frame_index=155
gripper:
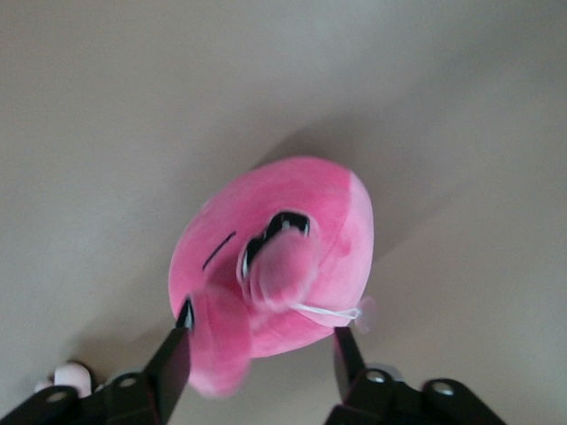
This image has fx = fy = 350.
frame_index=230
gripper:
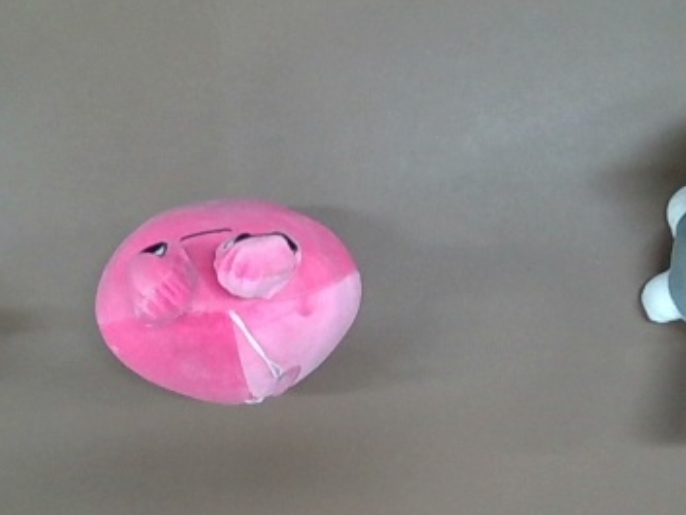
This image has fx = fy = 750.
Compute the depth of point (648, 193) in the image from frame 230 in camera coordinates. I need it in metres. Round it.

0.61

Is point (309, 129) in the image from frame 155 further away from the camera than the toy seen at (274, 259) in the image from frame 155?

Yes.

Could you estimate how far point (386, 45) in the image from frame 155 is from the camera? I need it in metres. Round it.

0.29

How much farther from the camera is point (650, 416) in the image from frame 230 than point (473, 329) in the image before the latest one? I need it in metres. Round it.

0.23

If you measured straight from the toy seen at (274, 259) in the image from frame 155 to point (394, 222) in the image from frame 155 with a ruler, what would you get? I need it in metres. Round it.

0.20

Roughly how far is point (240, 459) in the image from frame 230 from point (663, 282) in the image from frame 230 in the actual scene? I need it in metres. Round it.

0.38

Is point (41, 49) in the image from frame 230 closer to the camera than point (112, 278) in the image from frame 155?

No.

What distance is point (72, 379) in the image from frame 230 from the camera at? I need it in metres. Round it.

0.65

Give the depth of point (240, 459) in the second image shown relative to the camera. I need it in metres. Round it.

0.64

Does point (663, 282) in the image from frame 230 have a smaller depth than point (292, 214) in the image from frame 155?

No.

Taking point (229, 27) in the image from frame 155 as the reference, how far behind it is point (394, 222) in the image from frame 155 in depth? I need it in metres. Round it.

0.05

